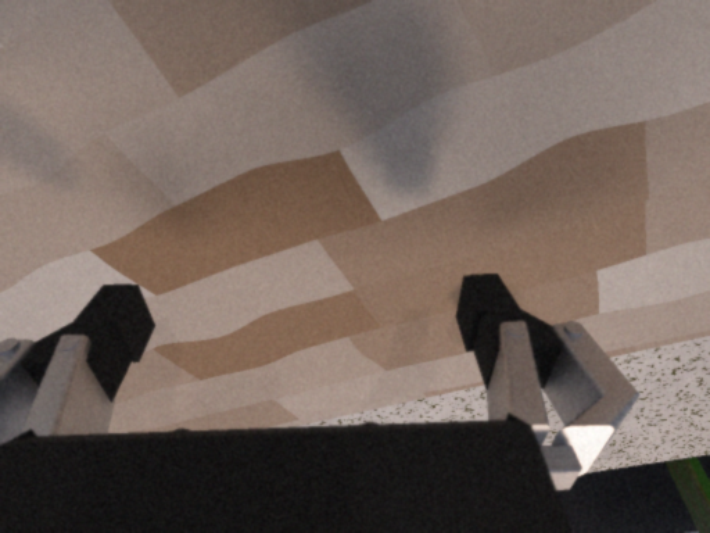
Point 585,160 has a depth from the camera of five inches.
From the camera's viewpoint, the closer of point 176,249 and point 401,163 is point 401,163.
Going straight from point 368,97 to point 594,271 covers five inches.
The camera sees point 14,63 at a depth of five inches.
